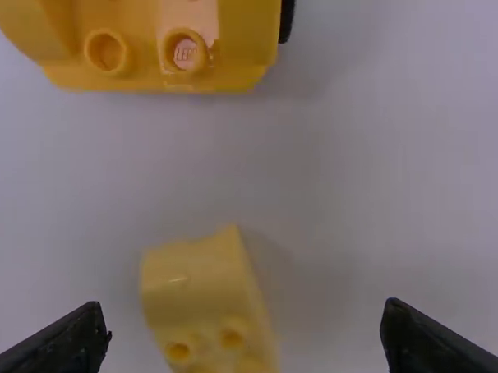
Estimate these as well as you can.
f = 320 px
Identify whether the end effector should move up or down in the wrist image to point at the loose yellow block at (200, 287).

Up.

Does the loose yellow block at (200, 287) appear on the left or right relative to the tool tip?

Left.

